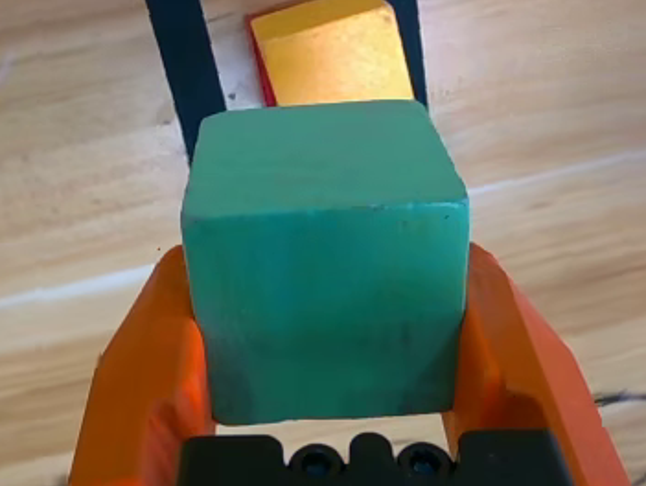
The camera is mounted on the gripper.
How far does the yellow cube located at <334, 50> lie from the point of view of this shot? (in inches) about 8.0 in
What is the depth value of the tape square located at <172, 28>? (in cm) about 27.1 cm
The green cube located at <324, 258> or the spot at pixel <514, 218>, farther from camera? the spot at pixel <514, 218>
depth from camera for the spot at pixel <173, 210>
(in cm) about 30.5 cm
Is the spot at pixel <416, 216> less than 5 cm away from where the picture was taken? nope
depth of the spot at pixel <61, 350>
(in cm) about 32.7 cm
